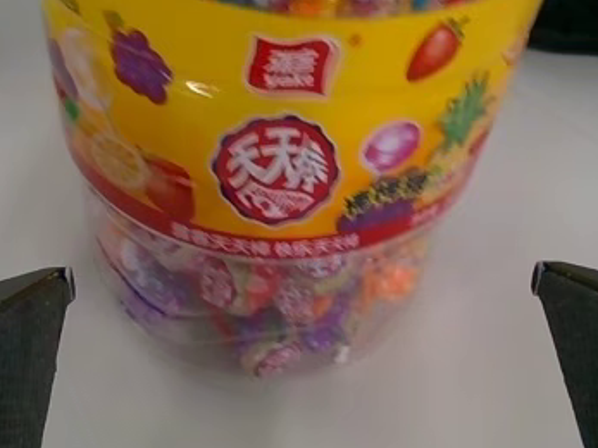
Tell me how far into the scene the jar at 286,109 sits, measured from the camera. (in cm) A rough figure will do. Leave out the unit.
15
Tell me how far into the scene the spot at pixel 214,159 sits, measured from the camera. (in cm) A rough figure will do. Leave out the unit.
16
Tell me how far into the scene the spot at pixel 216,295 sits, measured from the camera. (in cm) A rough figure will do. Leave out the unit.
21
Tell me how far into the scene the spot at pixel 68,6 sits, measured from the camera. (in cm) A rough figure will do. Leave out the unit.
16
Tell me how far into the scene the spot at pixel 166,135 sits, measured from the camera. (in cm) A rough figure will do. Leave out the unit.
16
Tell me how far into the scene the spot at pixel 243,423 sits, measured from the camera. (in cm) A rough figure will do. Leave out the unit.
23
